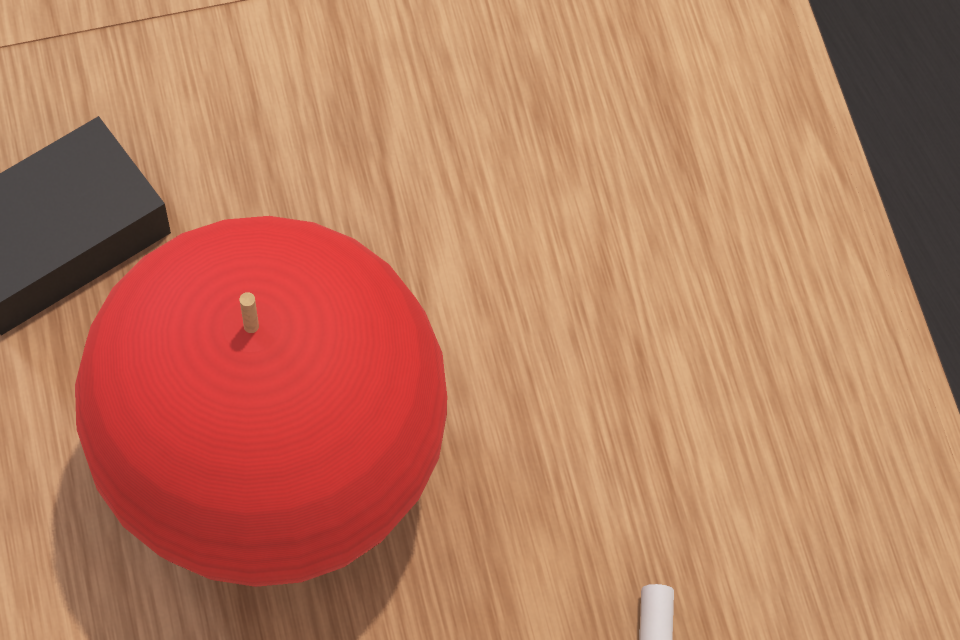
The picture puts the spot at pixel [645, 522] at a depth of 43.6cm.
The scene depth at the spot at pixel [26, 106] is 47.2cm.
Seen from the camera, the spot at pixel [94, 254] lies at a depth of 44.7cm.
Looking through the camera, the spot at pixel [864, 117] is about 216.4cm away.
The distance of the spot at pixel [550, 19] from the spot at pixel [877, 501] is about 12.3cm.
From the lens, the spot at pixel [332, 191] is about 46.5cm away.
